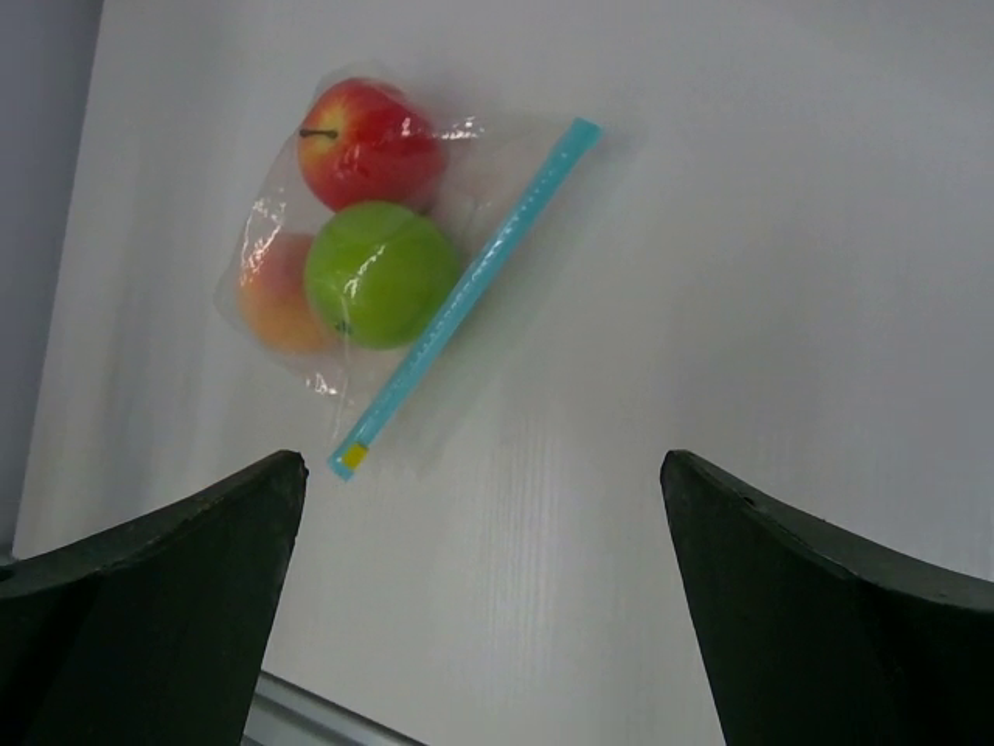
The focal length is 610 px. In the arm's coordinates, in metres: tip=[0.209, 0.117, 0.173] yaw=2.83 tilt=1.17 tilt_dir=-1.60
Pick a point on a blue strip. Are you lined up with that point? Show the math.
Blue strip: pixel (581, 135)
Where the gripper would land if lowered straight down: (667, 484)
Offset right in the picture ≈ -0.024 m
Offset up in the picture ≈ 0.170 m
Picture right, in the arm's axes = (cos(yaw), sin(yaw)) = (cos(2.83), sin(2.83)) = (-0.952, 0.307)
Picture up, in the arm's axes = (-sin(yaw), cos(yaw)) = (-0.307, -0.952)
Move = offset right × picture right + offset up × picture up = -0.024 × (-0.952, 0.307) + 0.170 × (-0.307, -0.952) = (-0.029, -0.169) m
Goal = tip + move = (0.209, 0.117) + (-0.029, -0.169) = (0.180, -0.052) m
Length of the move = √((-0.029)² + (-0.169)²) = 0.171 m
Lined up (within 0.02 m)? 0.171 ≥ 0.02, so no
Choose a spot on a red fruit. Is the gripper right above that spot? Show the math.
Red fruit: pixel (367, 146)
Where the gripper would land if lowered straight down: (667, 484)
Offset right in the picture ≈ -0.135 m
Offset up in the picture ≈ 0.181 m
Picture right, in the arm's axes = (cos(yaw), sin(yaw)) = (cos(2.83), sin(2.83)) = (-0.952, 0.307)
Picture up, in the arm's axes = (-sin(yaw), cos(yaw)) = (-0.307, -0.952)
Move = offset right × picture right + offset up × picture up = -0.135 × (-0.952, 0.307) + 0.181 × (-0.307, -0.952) = (0.073, -0.214) m
Goal = tip + move = (0.209, 0.117) + (0.073, -0.214) = (0.282, -0.097) m
Length of the move = √(0.073² + (-0.214)²) = 0.226 m
Lined up (within 0.02 m)? 0.226 ≥ 0.02, so no
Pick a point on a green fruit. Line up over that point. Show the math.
Green fruit: pixel (381, 271)
Where the gripper would land if lowered straight down: (667, 484)
Offset right in the picture ≈ -0.120 m
Offset up in the picture ≈ 0.105 m
Picture right, in the arm's axes = (cos(yaw), sin(yaw)) = (cos(2.83), sin(2.83)) = (-0.952, 0.307)
Picture up, in the arm's axes = (-sin(yaw), cos(yaw)) = (-0.307, -0.952)
Move = offset right × picture right + offset up × picture up = -0.120 × (-0.952, 0.307) + 0.105 × (-0.307, -0.952) = (0.082, -0.137) m
Goal = tip + move = (0.209, 0.117) + (0.082, -0.137) = (0.291, -0.020) m
Length of the move = √(0.082² + (-0.137)²) = 0.160 m
Lined up to begin with (within 0.02 m)? 0.160 ≥ 0.02, so no
